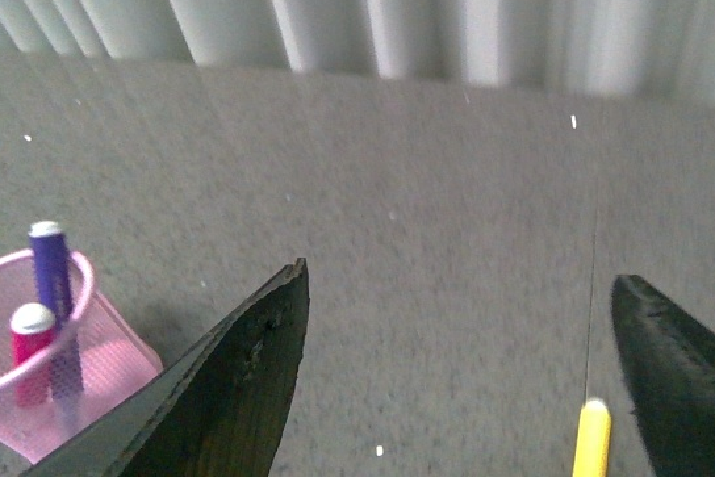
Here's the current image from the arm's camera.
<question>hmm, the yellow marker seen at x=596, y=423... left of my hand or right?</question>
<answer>right</answer>
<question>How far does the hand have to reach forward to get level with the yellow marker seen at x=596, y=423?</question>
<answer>around 9.7 centimetres</answer>
